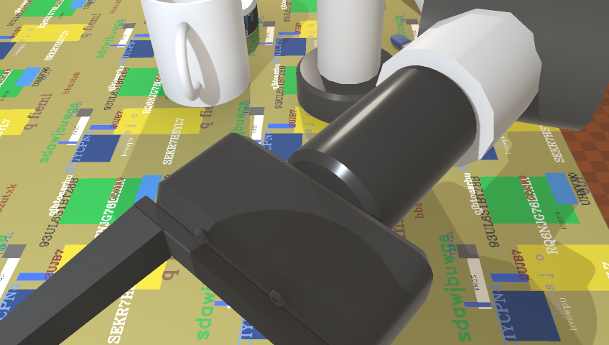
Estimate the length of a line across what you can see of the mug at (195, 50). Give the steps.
Actual span: about 8.7 cm
Opposite edges: (154, 55), (246, 45)
Span in pixels = sqrt((246 - 154)^2 + (55 - 45)^2) = 93 px
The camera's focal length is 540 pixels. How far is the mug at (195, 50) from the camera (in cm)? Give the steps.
Depth = focal length * actual span / span in pixels = 540 * 8.7 / 93 = 50.5 cm
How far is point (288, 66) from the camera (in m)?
0.578
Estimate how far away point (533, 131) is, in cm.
49.1
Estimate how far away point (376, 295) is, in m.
0.157
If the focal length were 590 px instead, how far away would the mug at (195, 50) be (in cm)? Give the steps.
Depth = focal length * actual span / span in pixels = 590 * 8.7 / 93 = 55.2 cm
